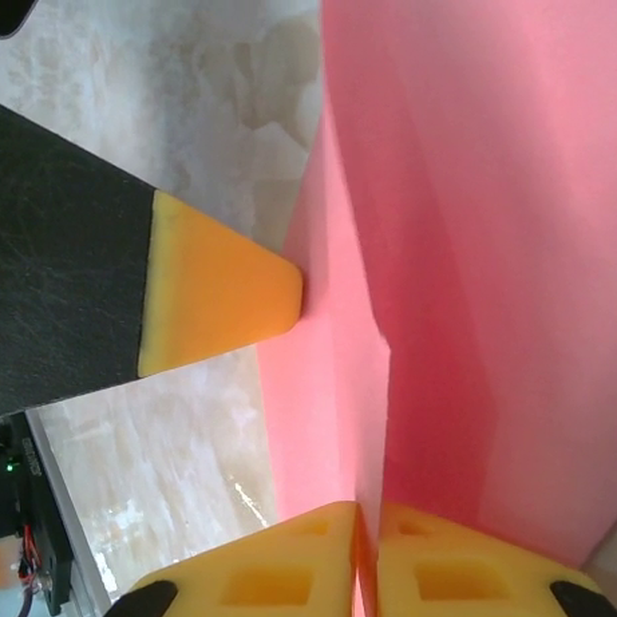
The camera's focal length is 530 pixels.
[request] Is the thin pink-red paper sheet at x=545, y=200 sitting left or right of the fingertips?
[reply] right
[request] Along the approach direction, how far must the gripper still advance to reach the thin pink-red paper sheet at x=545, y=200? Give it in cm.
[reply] 1.0
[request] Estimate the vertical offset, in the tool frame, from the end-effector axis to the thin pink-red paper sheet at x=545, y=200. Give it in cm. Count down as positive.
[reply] -5.5
